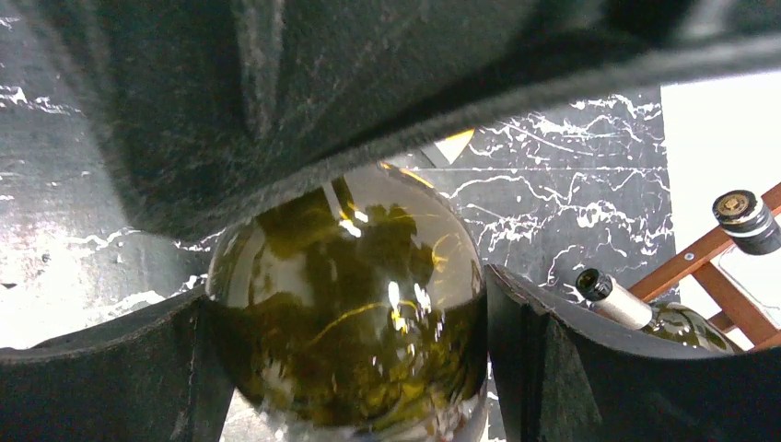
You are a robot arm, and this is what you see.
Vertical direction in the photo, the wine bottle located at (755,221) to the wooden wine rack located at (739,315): down.
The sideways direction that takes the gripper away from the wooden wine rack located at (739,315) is left.
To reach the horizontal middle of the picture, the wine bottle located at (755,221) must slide left.
